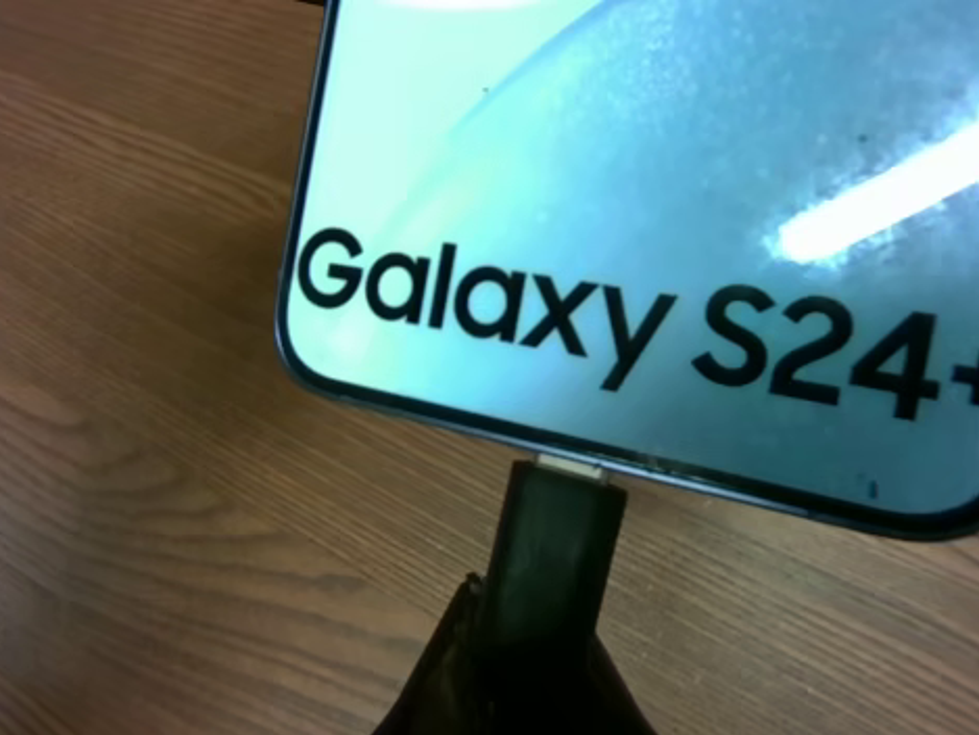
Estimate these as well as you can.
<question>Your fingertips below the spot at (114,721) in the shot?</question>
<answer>no</answer>
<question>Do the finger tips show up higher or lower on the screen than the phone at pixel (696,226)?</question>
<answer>lower</answer>
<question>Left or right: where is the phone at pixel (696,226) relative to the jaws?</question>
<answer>right</answer>
